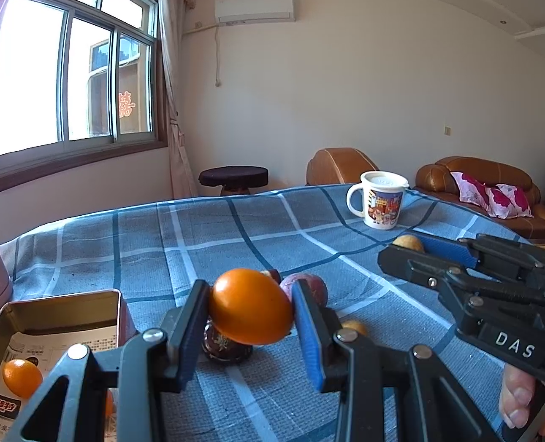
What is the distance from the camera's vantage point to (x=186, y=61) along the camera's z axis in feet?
7.204

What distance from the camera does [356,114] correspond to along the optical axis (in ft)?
7.563

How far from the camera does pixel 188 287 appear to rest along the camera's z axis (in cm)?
29.0

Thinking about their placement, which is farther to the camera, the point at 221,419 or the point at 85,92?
the point at 85,92

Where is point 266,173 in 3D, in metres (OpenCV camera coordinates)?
(-0.048, -0.401, 2.171)

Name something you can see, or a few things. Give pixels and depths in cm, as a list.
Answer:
- tin (59, 304): 18.1 cm

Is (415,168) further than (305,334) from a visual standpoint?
Yes

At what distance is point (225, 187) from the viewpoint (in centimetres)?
216.7

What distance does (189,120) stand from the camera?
2.405 metres

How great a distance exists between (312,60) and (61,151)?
7.414ft

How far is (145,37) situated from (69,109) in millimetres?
1110

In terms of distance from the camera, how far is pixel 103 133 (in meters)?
1.444

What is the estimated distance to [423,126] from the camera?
227.4 cm

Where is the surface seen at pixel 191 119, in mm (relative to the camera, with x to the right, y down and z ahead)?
(-808, -1040, 2402)

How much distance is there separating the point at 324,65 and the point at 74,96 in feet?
7.084

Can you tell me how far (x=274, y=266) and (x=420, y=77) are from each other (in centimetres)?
284.1

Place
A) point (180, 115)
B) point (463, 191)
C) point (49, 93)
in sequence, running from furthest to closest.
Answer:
1. point (180, 115)
2. point (463, 191)
3. point (49, 93)

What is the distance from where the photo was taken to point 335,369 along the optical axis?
68mm
